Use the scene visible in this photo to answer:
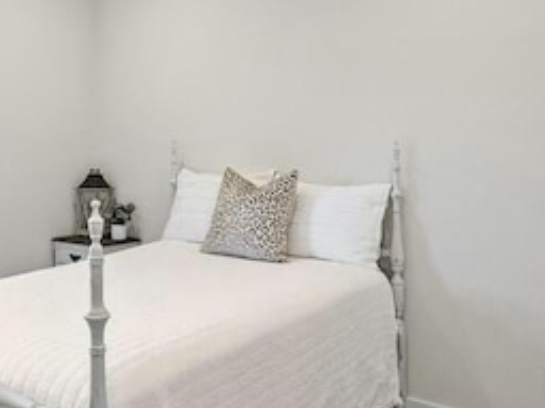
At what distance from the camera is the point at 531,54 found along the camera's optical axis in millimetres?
2789

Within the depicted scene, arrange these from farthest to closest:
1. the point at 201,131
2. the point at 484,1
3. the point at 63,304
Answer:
the point at 201,131 > the point at 484,1 > the point at 63,304

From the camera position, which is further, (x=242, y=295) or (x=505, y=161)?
(x=505, y=161)

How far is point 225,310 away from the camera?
2.21 meters

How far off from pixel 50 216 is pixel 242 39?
1.65m

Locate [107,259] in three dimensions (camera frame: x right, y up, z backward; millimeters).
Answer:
(-806, -266, -3063)

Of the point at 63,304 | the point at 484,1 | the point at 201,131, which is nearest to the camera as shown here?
the point at 63,304

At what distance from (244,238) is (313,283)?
507mm

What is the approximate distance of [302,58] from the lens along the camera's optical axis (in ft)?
11.0

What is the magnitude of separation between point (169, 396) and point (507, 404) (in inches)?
70.9

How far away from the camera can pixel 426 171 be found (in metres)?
3.06

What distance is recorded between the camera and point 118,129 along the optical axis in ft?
13.4

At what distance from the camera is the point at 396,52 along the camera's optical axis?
10.1 ft

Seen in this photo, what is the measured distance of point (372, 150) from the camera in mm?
3186

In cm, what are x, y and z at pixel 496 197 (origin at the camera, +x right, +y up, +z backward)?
(92, 4, -292)

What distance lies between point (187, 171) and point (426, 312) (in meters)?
1.45

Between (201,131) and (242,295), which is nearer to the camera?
(242,295)

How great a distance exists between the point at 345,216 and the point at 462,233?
0.50 m

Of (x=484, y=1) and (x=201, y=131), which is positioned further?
(x=201, y=131)

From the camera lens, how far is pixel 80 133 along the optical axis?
4115mm

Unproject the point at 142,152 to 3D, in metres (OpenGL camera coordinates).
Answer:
(-0.83, 0.33, -3.97)

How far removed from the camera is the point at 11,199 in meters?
3.67

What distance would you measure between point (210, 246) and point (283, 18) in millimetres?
1271
